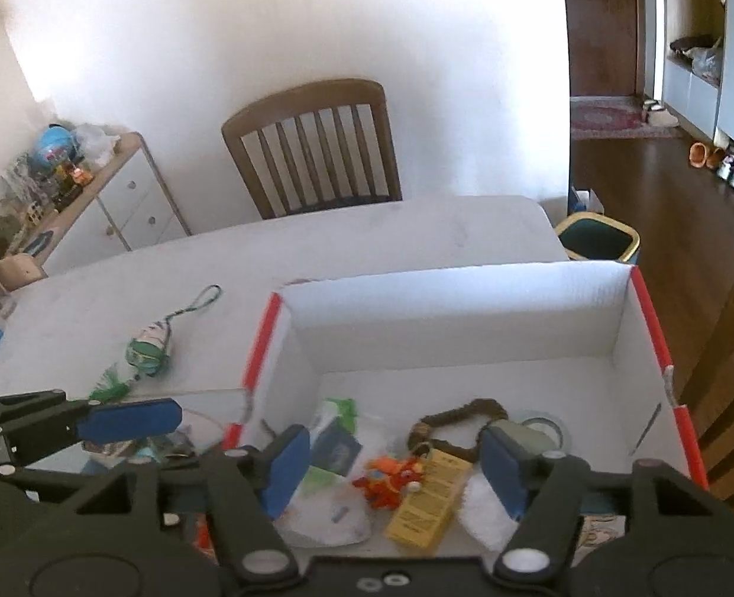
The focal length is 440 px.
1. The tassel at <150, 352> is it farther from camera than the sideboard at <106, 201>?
Nope.
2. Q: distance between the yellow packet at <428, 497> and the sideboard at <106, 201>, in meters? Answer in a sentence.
From the yellow packet at <428, 497> to the sideboard at <106, 201> it is 1.177 m.
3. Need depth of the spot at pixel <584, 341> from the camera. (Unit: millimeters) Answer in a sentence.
In camera coordinates, the spot at pixel <584, 341> has a depth of 345 mm.
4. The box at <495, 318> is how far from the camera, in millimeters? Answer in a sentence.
The distance from the camera to the box at <495, 318> is 345 mm.
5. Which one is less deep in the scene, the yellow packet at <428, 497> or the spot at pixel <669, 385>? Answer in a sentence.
Of the yellow packet at <428, 497> and the spot at pixel <669, 385>, the lower depth value goes to the spot at pixel <669, 385>.
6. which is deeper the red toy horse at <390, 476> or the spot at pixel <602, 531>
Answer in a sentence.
Of the red toy horse at <390, 476> and the spot at pixel <602, 531>, the one sitting further away is the red toy horse at <390, 476>.
